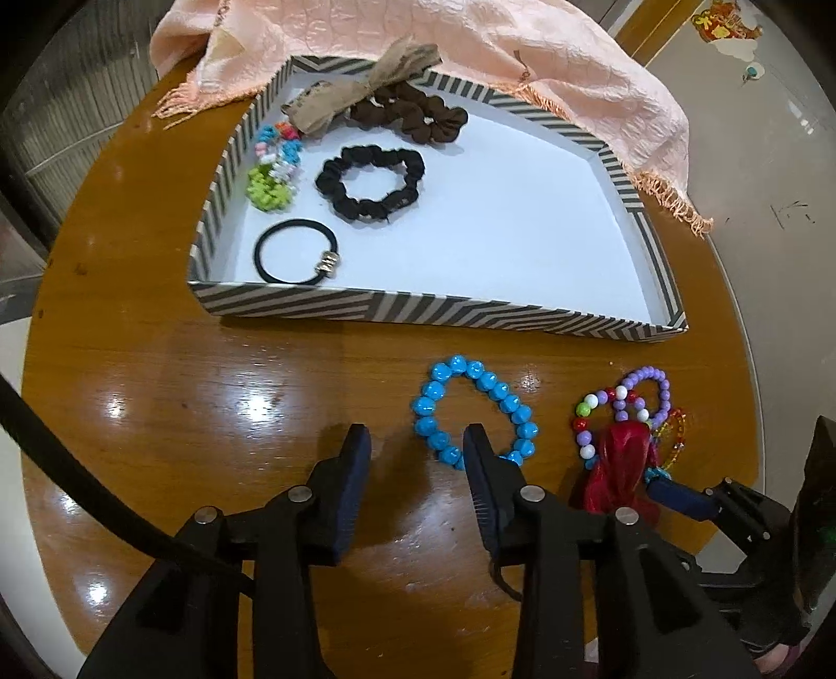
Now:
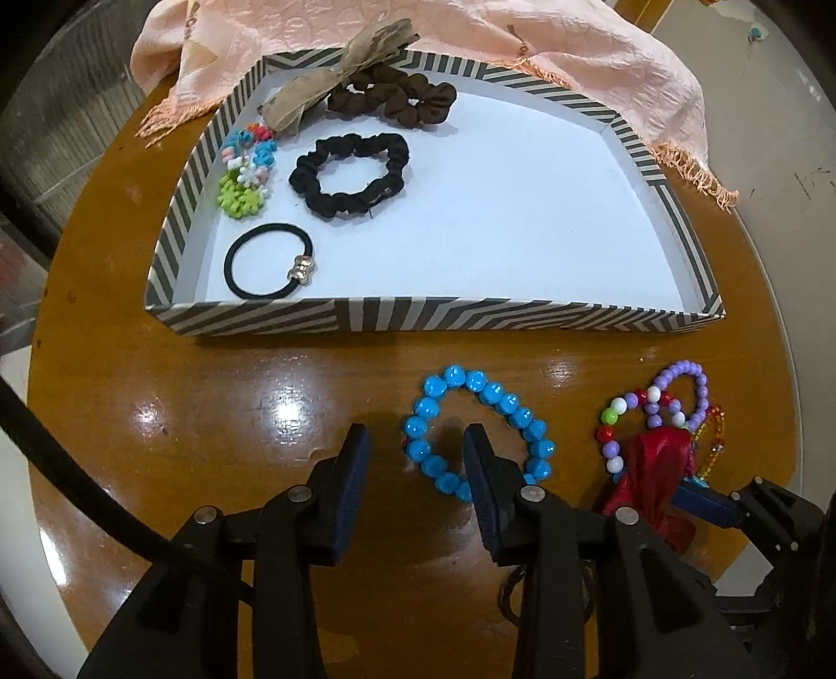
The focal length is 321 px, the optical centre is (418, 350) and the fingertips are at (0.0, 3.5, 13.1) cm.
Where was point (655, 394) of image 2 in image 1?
[623, 393]
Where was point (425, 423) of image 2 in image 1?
[433, 403]
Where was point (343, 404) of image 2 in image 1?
[360, 385]
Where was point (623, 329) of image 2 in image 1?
[597, 335]
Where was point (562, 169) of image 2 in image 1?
[553, 193]
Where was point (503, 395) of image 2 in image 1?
[496, 383]
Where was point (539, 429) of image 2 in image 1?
[525, 413]
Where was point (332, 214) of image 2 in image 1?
[354, 217]
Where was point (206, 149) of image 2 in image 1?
[240, 140]
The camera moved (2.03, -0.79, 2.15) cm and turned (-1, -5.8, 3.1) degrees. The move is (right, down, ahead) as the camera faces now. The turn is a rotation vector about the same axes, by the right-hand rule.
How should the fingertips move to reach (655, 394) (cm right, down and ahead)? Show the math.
Same point in image 1: (623, 393)
Lens distortion: too large to triangulate
Depth by eye ≈ 14.5 cm
Right of the camera ≈ 13.5 cm
Down from the camera ≈ 2.5 cm
Offset = (right, down, depth) − fingertips = (13.5, 2.5, 14.5) − (0.0, 3.5, 13.1) = (13.5, -1.0, 1.4) cm
If I closed now, would that point be between the fingertips? no
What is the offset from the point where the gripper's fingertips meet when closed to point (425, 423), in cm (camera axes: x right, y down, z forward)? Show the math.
Same point in image 1: (433, 403)
Lens distortion: small
Corrected for the turn = (433, 403) rotated by (1, 5.8, -3.1) degrees = (468, 396)
Disparity in x = 468 − 425 = 43 px
Pixels from centre = 468 − 418 = 50 px
Depth = (focal length × move right − pixels from centre × move ahead) / disparity = (321 × 2.03 − 50 × 2.15) / 43 = (651.63 − 107.5) / 43 = 544.13 / 43 = 12.7 cm
Right of the camera = (x − centre x) × depth / focal length = (425 − 418) × 12.7 / 321 = 0.3 cm
Down from the camera = (y − centre y) × depth / focal length = (423 − 350) × 12.7 / 321 = 2.9 cm
Offset = (right, down, depth) − fingertips = (0.3, 2.9, 12.7) − (0.0, 3.5, 13.1) = (0.3, -0.6, -0.4) cm
If I closed now, would that point be between the fingertips? yes
